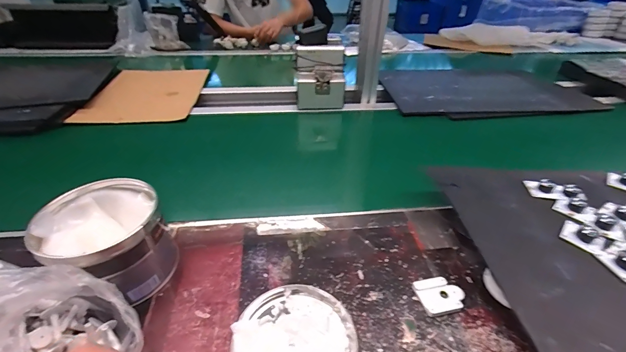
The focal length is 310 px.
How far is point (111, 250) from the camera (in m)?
0.334
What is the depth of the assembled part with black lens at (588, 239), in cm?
39.6
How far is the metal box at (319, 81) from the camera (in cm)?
81.8
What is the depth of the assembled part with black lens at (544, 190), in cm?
47.4
